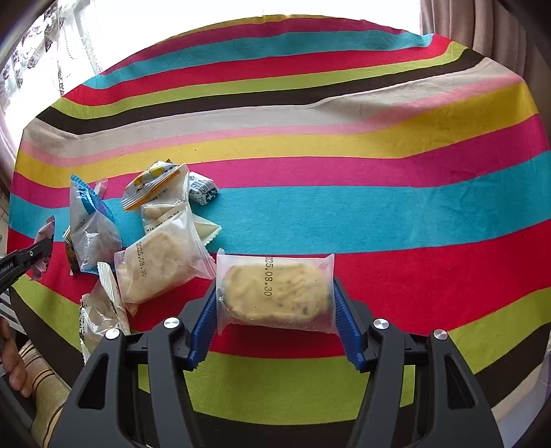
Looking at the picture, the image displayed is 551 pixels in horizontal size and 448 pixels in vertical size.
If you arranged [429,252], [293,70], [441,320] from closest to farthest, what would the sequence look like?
[441,320] → [429,252] → [293,70]

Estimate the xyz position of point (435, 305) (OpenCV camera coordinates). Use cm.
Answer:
(10.9, 5.3, 10.8)

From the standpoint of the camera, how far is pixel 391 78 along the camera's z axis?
0.22 m

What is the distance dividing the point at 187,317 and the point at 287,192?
12.8cm

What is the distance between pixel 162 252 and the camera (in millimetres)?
114

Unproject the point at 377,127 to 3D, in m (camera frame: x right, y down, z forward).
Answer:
(0.120, -0.121, 0.211)

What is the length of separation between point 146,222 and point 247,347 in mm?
120

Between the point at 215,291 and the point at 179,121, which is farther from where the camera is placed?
the point at 179,121

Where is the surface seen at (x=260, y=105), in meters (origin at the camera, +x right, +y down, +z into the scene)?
(-0.024, -0.182, 0.275)

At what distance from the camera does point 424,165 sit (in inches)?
6.92

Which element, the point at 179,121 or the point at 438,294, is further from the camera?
the point at 179,121

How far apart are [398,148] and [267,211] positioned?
6.45 inches

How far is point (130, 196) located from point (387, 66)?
0.40 metres

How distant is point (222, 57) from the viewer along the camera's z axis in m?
0.31

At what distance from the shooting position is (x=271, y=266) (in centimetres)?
11.1

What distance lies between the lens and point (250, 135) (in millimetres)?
234

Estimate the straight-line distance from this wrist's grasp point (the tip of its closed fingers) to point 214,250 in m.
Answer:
0.06

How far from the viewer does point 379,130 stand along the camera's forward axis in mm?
209

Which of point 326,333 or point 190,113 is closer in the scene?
point 326,333

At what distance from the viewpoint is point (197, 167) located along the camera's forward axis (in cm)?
21.0

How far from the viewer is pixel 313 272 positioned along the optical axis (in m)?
0.11

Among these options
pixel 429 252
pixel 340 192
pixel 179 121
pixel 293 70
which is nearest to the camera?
pixel 429 252

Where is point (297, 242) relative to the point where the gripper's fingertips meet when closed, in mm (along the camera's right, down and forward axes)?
(13, -28, 19)

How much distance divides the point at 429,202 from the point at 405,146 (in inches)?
2.95

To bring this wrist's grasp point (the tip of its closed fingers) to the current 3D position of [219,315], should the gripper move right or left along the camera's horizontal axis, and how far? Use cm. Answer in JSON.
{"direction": "left", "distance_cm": 3.1}

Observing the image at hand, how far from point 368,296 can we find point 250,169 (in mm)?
151

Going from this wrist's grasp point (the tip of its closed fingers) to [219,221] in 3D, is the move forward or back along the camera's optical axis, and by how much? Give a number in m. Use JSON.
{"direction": "forward", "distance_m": 0.035}
